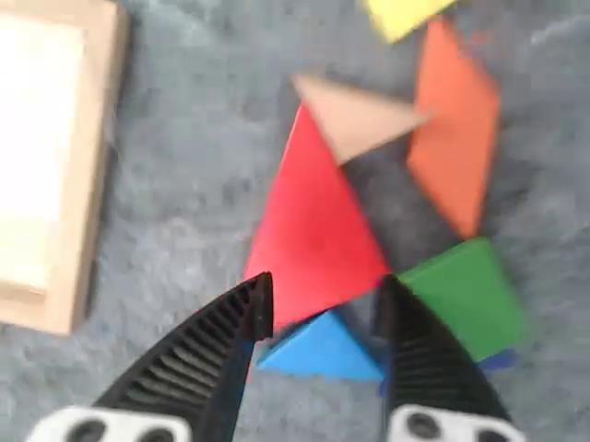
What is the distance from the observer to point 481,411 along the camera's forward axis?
78 mm

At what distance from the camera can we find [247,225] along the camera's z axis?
0.153 metres

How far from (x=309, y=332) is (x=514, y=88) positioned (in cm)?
11.0

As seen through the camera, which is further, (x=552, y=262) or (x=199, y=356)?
(x=552, y=262)

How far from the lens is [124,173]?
154 mm

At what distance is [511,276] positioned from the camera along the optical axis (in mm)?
150

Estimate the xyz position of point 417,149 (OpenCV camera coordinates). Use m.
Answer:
(0.037, -0.024, 0.138)

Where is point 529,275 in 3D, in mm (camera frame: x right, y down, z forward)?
(81, 20, 149)

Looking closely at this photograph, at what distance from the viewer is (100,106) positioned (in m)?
0.140

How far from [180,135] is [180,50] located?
1.16 inches

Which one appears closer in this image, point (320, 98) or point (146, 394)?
point (146, 394)

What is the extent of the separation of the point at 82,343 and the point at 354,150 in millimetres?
128

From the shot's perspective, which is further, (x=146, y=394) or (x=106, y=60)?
(x=106, y=60)

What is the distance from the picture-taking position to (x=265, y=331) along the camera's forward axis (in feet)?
0.374

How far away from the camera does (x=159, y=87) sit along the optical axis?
5.86 inches

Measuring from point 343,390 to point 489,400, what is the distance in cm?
8.8

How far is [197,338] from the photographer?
0.096 m
